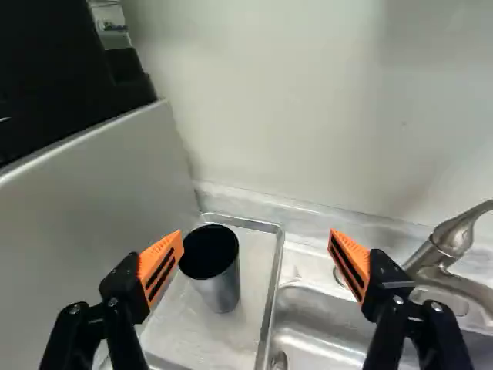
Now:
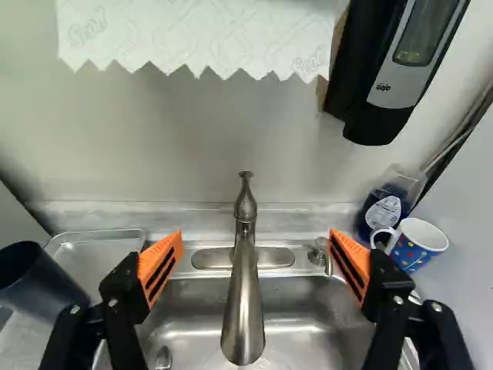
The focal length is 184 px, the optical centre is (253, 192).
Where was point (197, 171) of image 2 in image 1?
[369, 177]
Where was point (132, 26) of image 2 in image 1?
out of view
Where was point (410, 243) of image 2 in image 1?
out of view
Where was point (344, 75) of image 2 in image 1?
out of view
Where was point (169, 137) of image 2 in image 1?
[359, 135]
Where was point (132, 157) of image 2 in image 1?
[303, 152]
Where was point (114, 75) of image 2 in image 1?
[337, 60]
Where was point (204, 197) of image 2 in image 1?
[357, 207]
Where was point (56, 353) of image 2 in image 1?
on the gripper
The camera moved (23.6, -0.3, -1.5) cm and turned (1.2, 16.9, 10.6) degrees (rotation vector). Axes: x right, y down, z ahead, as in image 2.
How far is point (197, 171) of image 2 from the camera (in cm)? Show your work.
Match in image 1: (369, 177)
Lens distortion: small
With the camera's turn undone = (369, 177) rotated by (-1.2, -16.9, -10.6) degrees = (300, 169)
Shift in x = 300 − 197 = 103 px
Pixels from centre = 300 − 253 = 47 px
Depth = (focal length × move right − pixels from centre × move ahead) ÷ shift = (184 × 23.6 − 47 × (-1.5)) ÷ 103 = (4342.4 − (-70.5)) ÷ 103 = 4412.9 ÷ 103 = 42.8 cm
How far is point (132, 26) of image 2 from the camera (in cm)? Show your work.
Match in image 1: out of view, so can't triangulate
Depth ≈ 12.7 cm
